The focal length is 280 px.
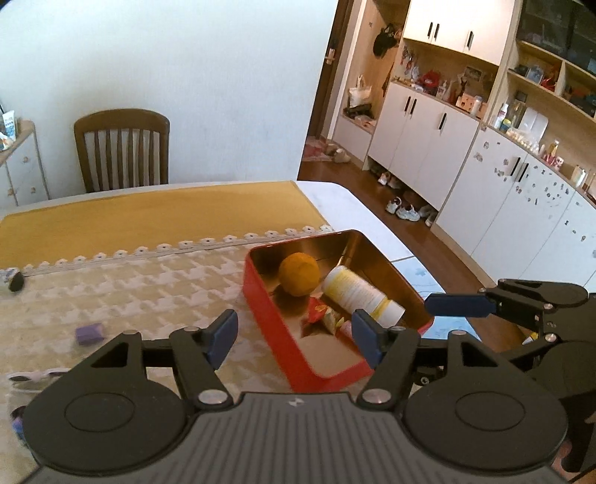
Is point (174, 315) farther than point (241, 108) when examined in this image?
No

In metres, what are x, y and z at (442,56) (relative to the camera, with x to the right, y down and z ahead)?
(1.284, -1.675, 1.746)

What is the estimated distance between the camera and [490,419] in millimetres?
41

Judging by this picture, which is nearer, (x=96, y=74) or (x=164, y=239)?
(x=164, y=239)

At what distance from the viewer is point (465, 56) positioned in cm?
142.8

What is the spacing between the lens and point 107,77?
0.722 metres

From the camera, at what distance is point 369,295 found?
12.81 inches

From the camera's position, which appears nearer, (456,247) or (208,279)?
(208,279)

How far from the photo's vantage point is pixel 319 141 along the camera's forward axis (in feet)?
9.851

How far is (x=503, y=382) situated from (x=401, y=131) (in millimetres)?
2464

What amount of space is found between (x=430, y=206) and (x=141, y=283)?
2255mm

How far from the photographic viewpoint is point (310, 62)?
41.28 inches

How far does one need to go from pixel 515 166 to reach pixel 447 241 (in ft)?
2.628

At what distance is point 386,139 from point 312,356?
7.956 feet

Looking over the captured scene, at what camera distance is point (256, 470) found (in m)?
0.037

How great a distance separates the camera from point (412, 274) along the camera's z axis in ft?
1.501

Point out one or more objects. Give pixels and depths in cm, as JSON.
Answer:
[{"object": "bottle", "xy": [360, 294], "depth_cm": 32.9}, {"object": "red tin", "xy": [276, 328], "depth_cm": 27.5}]

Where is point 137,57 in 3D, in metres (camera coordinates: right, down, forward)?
(-0.591, -0.713, 0.734)
